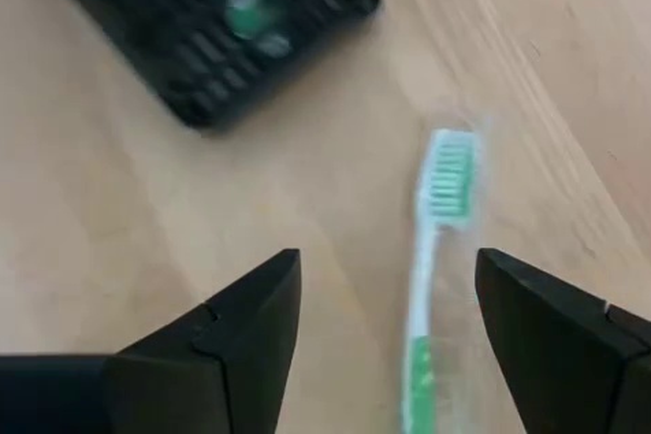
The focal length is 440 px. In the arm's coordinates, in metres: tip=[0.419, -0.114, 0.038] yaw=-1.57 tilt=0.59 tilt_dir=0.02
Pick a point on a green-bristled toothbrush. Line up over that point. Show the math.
Green-bristled toothbrush: pixel (431, 256)
Spot straight below the gripper: (379, 270)
Error right in the image ≈ 0.018 m
Error up in the image ≈ 0.004 m
Image right, in the arm's axes = (cos(yaw), sin(yaw)) = (cos(-1.57), sin(-1.57)) = (0.001, -1.000)
Image up, in the arm's axes = (-sin(yaw), cos(yaw)) = (1.000, 0.001)
Move = error right × image right + error up × image up = 0.018 × (0.001, -1.000) + 0.004 × (1.000, 0.001) = (0.004, -0.018) m
Goal = tip + move = (0.419, -0.114) + (0.004, -0.018) = (0.423, -0.132) m
Length of the move = √(0.004² + (-0.018)²) = 0.018 m
Lined up before moving (within 0.02 m)? 0.018 < 0.02, so yes
